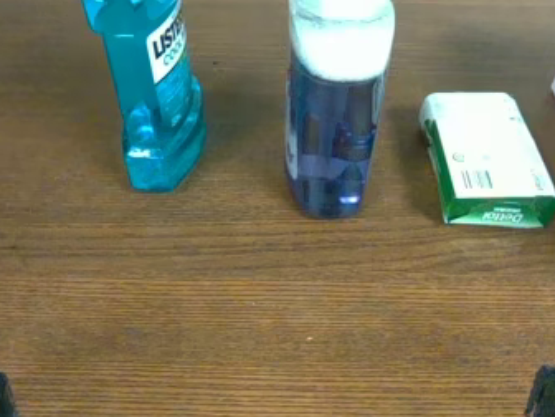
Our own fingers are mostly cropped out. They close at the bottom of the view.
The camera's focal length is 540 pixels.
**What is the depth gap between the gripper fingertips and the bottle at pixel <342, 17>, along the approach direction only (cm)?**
Estimated 15.6 cm.

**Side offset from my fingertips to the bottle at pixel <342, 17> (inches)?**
Close to 1.0 in right.

